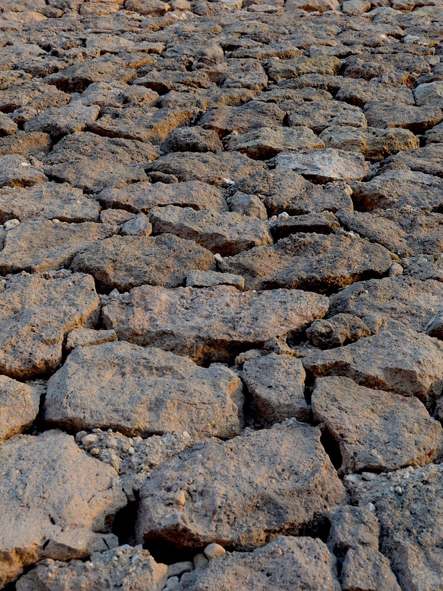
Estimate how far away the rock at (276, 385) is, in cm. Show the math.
Endpoints: (269, 354), (279, 422)
True size ≈ 17.6 cm
Size in pixels = sqrt((279 - 269)^2 + (422 - 354)^2) = 69 px
Focal length ≈ 660 px
Depth = focal length * true size / size in pixels = 660 * 17.6 / 69 = 168.3 cm
